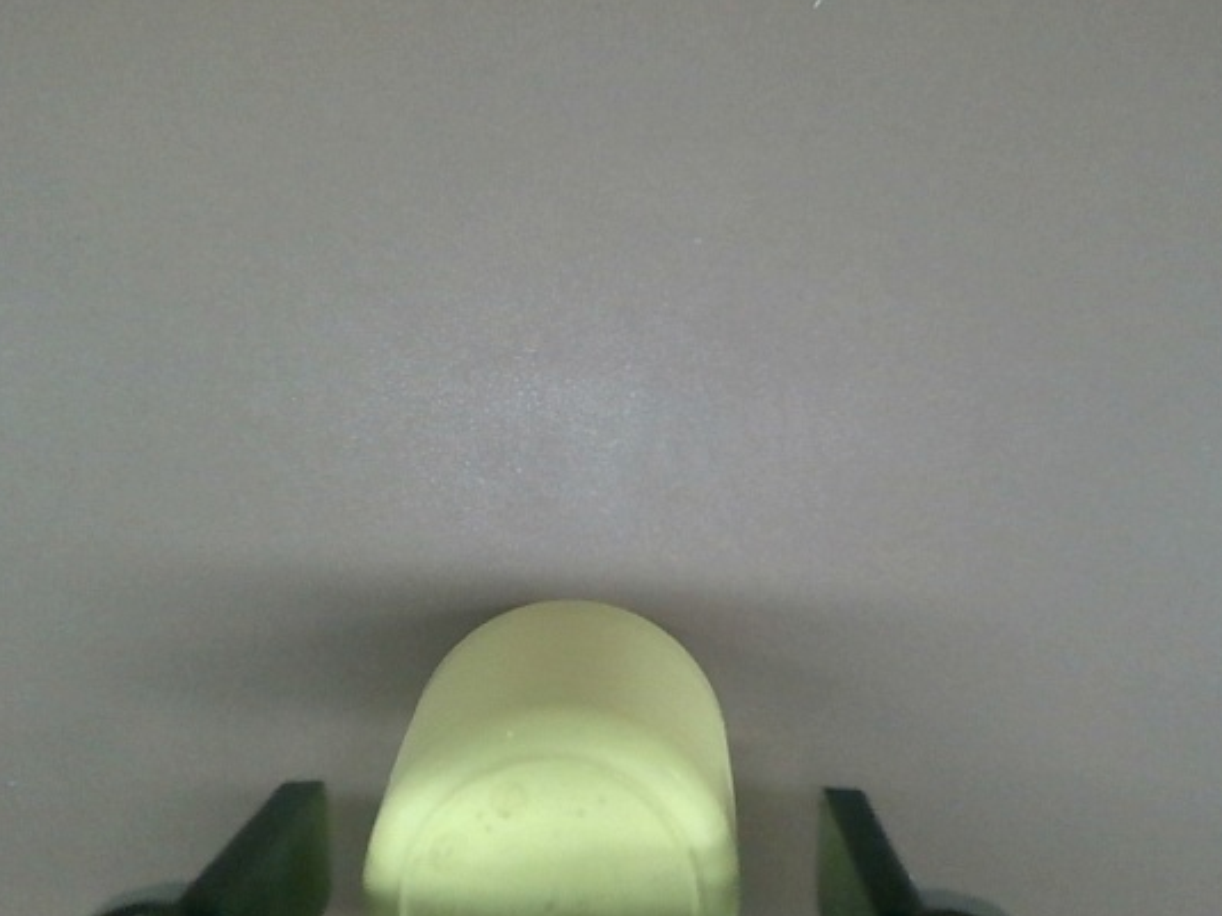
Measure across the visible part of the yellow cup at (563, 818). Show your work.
Real size ≈ 5.4 cm
Edge pixels: (378, 818), (734, 818)
Size in the image = 734 - 378 = 356 px
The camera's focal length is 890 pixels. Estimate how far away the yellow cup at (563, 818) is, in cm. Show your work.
Distance = focal length · real size / size in the image = 890 · 5.4 / 356 = 13.5 cm
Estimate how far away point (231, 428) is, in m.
0.21
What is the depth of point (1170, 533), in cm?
22.0
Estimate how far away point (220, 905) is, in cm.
11.4
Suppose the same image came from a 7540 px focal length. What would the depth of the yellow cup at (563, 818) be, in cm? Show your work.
Distance = focal length · real size / size in the image = 7540 · 5.4 / 356 = 114.4 cm
